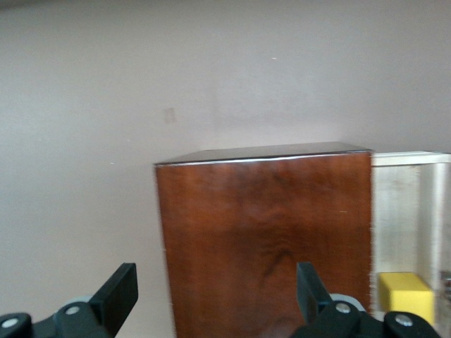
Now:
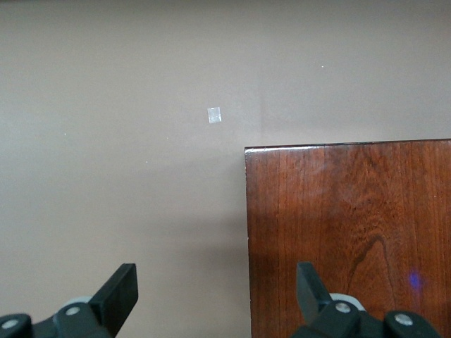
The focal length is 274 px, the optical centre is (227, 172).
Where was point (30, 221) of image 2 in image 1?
[22, 218]
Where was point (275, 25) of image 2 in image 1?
[224, 18]
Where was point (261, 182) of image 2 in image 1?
[171, 197]
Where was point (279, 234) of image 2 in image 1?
[191, 247]
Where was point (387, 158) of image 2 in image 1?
[293, 172]
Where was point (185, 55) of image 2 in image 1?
[138, 57]
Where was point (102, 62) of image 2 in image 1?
[64, 69]
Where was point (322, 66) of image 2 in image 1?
[274, 58]
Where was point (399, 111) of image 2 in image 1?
[360, 103]
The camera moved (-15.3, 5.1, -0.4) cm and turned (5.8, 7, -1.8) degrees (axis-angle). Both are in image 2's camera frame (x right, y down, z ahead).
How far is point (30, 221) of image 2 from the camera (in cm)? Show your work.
In image 1: (22, 218)
Lens distortion: small
Without the rotation = (22, 218) rotated by (-5.8, -7, 1.8) degrees = (-44, 246)
Parallax in x = -44 - 30 = -74 px
Pixels from centre = -44 - 227 = -271 px
Depth = (focal length * move right - pixels from centre * move ahead) / parallax = (274 * (-15.3) - (-271) * (-0.4)) / (-74) = (-4192.2 - 108.4) / (-74) = -4300.6 / (-74) = 58.1 cm
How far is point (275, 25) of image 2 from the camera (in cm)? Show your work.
In image 1: (224, 18)
Lens distortion: small
Without the rotation = (224, 18) rotated by (-5.8, -7, 1.8) degrees = (196, 51)
Parallax in x = 196 - 275 = -79 px
Pixels from centre = 196 - 227 = -31 px
Depth = (focal length * move right - pixels from centre * move ahead) / parallax = (274 * (-15.3) - (-31) * (-0.4)) / (-79) = (-4192.2 - 12.4) / (-79) = -4204.6 / (-79) = 53.2 cm
